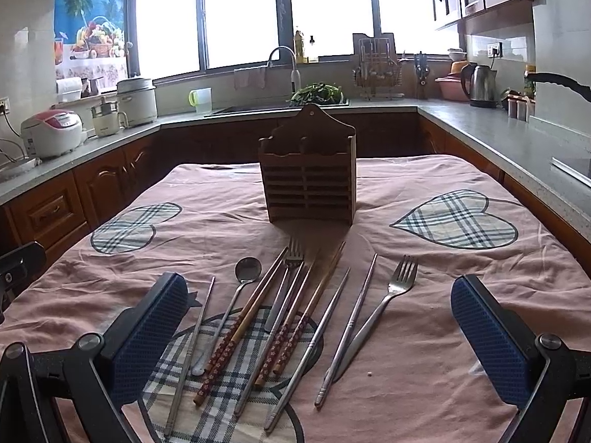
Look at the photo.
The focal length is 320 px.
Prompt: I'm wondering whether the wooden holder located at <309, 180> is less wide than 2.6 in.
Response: no

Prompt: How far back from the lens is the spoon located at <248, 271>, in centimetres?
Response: 37.8 cm

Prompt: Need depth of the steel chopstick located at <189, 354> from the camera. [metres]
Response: 0.251 m

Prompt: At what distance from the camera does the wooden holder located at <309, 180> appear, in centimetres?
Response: 48.4 cm

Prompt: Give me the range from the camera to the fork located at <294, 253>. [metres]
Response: 0.417 m

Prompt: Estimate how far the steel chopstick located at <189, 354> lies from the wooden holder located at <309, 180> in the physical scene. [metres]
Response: 0.308 m

